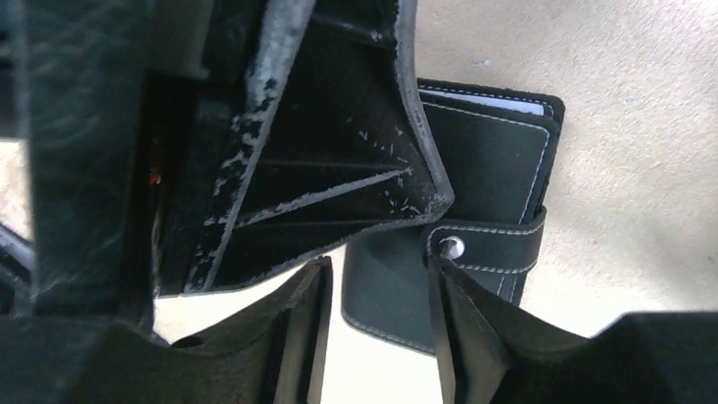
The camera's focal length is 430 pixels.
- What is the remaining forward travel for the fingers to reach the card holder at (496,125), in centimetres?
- Around 3.1 centimetres forward.
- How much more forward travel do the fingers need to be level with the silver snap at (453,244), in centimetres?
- 1.2 centimetres in the pointing direction.
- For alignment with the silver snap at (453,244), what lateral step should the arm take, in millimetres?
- I'd say 27 millimetres to the right.
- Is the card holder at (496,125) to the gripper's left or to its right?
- Right, that's it.
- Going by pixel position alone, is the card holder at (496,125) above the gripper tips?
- Yes.
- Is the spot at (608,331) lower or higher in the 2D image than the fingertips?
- The spot at (608,331) is lower in the 2D image.
